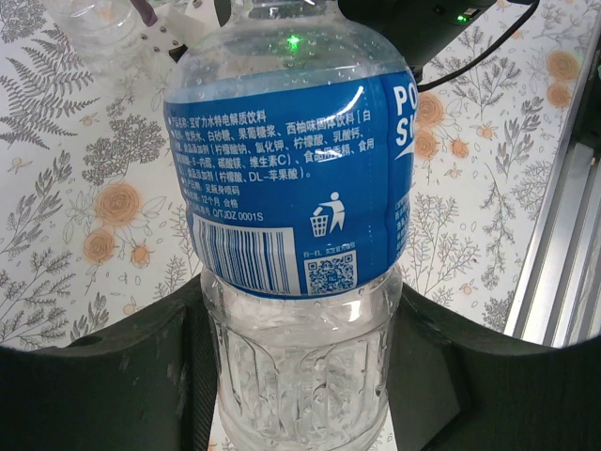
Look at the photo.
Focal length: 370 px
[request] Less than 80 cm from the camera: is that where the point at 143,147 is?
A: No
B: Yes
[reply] B
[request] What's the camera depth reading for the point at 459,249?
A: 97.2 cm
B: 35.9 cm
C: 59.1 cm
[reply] B
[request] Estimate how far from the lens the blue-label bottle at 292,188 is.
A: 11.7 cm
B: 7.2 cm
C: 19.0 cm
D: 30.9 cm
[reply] B
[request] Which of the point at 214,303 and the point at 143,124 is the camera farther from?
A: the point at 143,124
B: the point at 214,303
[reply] A
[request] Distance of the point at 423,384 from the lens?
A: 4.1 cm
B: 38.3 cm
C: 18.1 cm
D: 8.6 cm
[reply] D
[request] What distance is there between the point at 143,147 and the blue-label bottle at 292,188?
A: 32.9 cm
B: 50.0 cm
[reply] A
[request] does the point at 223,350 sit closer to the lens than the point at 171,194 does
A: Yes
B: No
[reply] A
